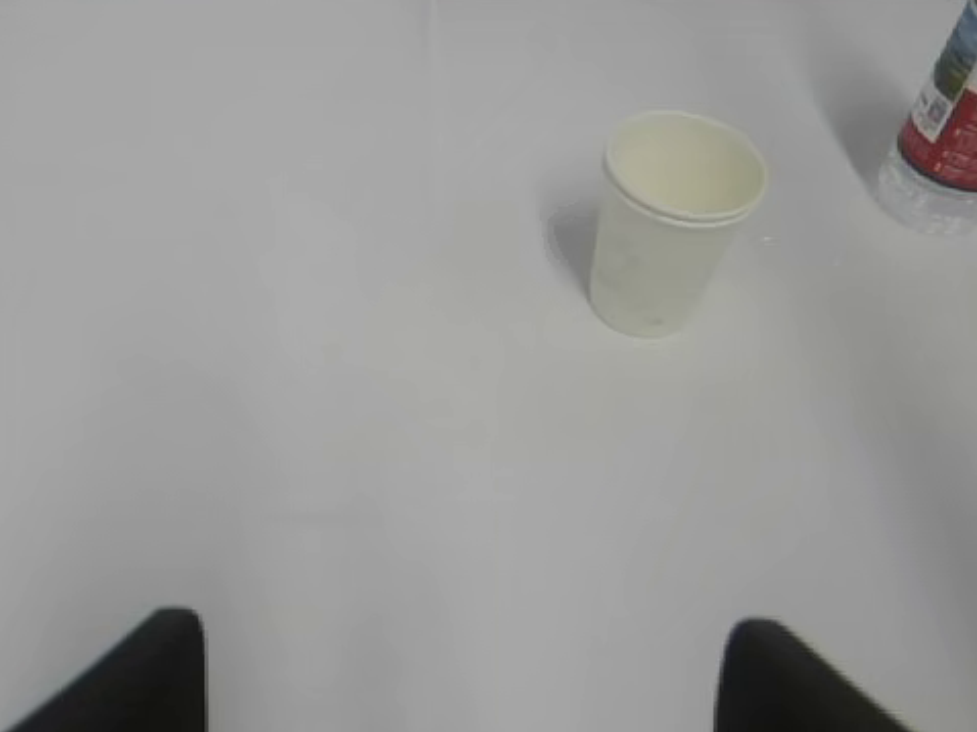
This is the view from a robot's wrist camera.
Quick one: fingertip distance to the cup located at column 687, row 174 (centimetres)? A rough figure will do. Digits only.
38
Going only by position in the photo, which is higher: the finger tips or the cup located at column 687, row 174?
the cup located at column 687, row 174
